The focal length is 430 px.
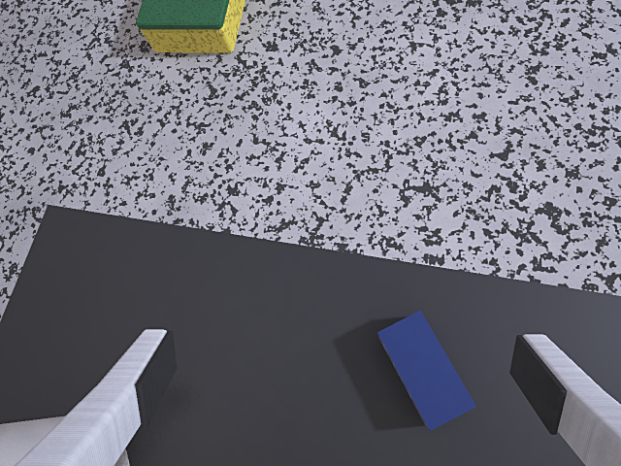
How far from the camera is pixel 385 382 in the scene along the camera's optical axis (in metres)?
0.23

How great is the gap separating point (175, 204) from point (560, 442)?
0.26 m

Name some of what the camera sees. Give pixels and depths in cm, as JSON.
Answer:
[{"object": "block", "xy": [425, 371], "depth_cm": 20.9}]

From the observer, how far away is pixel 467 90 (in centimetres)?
27.9

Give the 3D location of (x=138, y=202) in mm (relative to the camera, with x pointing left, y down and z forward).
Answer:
(117, -21, 291)

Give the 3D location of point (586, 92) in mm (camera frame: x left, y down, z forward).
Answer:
(-172, -87, 266)

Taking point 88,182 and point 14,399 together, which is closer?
point 14,399

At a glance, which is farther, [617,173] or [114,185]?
[114,185]

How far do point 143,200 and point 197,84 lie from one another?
9.5 centimetres

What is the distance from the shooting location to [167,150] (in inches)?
11.82

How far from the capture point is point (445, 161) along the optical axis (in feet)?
0.87

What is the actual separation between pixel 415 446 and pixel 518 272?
109 mm

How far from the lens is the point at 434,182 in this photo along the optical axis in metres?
0.26

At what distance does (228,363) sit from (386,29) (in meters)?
0.25

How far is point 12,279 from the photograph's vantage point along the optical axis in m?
0.29

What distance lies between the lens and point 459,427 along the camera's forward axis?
0.717 ft

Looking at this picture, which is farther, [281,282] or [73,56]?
[73,56]

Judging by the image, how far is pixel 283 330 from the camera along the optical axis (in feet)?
0.81
